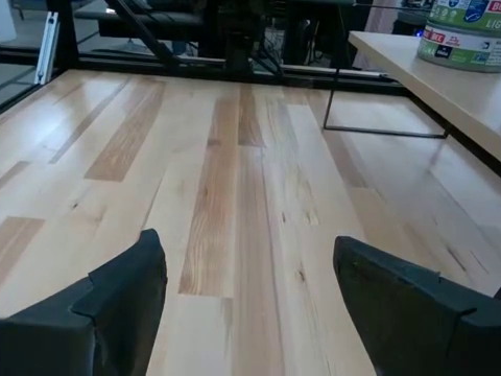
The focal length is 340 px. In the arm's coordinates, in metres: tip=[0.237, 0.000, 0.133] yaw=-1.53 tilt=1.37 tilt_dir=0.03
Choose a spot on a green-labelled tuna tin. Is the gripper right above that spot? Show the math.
Green-labelled tuna tin: at (453, 47)
Where the gripper would land: below the image
Error right in the image ≈ 0.205 m
Error up in the image ≈ 0.263 m
Image right, in the arm's axes = (cos(yaw), sin(yaw)) = (cos(-1.53), sin(-1.53)) = (0.041, -0.999)
Image up, in the arm's axes = (-sin(yaw), cos(yaw)) = (0.999, 0.041)
Move = error right * image right + error up * image up = 0.205 * (0.041, -0.999) + 0.263 * (0.999, 0.041) = (0.271, -0.194) m
New position = tip + move = (0.237, 0.000) + (0.271, -0.194) = (0.508, -0.194) m
Length of the move = sqrt(0.271^2 + (-0.194)^2) = 0.333 m
Lined up (within 0.02 m)? 0.333 >= 0.02, so no
